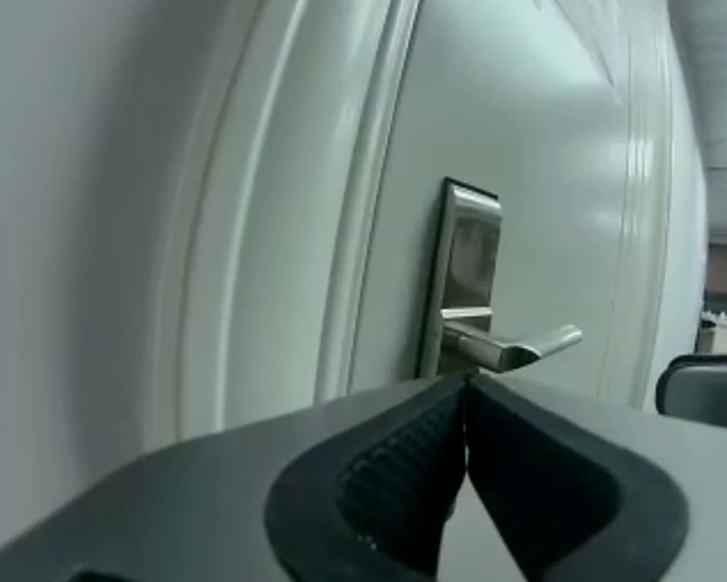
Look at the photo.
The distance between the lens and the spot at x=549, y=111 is 32 cm.
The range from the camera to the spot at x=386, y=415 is 9 cm.
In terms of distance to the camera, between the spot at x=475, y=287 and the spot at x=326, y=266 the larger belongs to the spot at x=475, y=287.
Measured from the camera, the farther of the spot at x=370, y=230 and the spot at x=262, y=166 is the spot at x=370, y=230.
